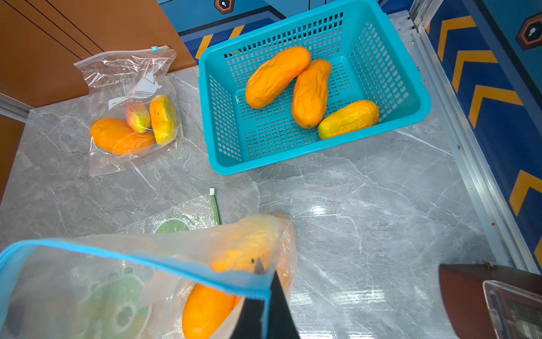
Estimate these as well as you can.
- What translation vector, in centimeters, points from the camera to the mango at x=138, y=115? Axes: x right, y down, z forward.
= (-28.5, -10.4, 42.7)
